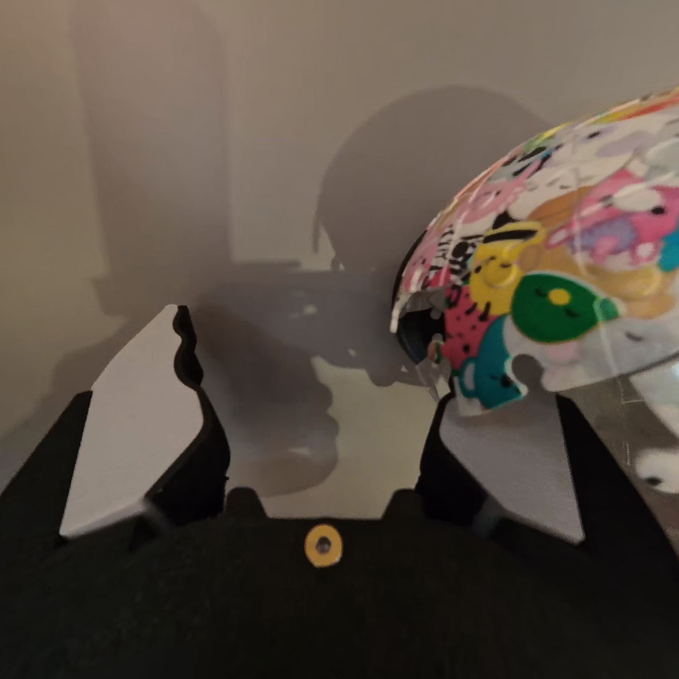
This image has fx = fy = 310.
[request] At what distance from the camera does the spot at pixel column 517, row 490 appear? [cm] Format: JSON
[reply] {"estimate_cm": 6.3}
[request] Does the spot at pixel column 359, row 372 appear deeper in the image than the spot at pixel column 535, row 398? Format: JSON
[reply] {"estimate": true}
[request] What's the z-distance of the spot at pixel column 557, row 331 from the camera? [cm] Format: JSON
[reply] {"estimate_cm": 5.2}
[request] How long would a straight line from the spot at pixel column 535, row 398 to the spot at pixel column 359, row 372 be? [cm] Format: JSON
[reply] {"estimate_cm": 9.2}
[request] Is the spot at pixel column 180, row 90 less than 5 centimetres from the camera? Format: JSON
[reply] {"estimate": false}
